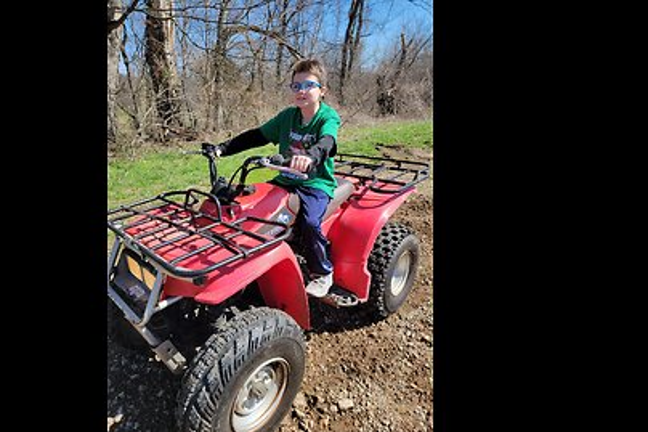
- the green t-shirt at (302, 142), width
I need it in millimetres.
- Approximately 324 millimetres.
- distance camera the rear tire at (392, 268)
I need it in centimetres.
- Approximately 242.7 centimetres.
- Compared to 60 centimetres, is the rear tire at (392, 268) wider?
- Nope.
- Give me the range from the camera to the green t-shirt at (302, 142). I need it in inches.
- Approximately 88.8 inches.
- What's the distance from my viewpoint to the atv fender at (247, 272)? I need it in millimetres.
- Approximately 1693 millimetres.
